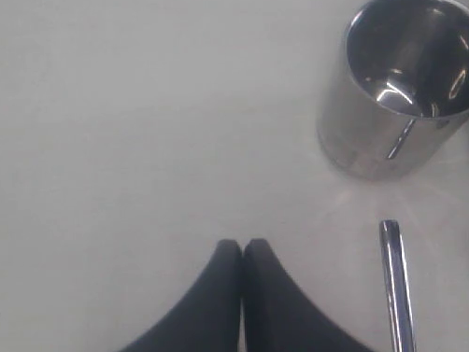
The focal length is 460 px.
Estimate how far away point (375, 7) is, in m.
0.230
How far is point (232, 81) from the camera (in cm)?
30.4
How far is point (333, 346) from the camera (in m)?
0.068
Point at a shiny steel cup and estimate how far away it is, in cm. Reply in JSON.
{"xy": [420, 63], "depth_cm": 26.1}
